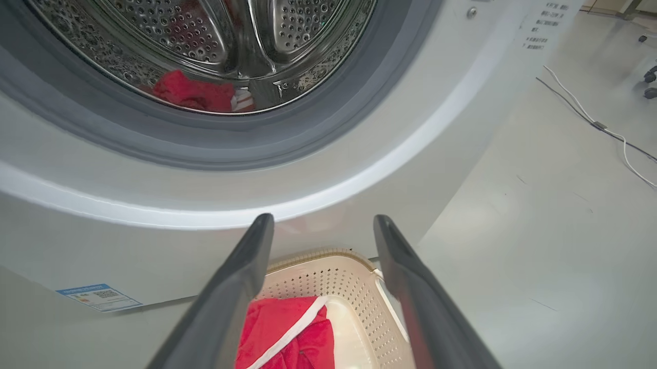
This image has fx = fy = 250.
Can you see whether the surface at (190, 179) or the surface at (522, 259) is farther from the camera?
=> surface at (522, 259)
How far away from the viewer does the surface at (500, 282) sit in cm? Leave out the unit.
=> 48.9
Where along the depth axis is the surface at (527, 241), counting from the camera in cm? Leave out the unit.
=> 56.3
Need depth of the surface at (104, 239) from the camera. Answer in cm. Leave out the unit.
=> 24.8
What distance separates the surface at (549, 190) from the camera in cm? Leave out the unit.
=> 67.9
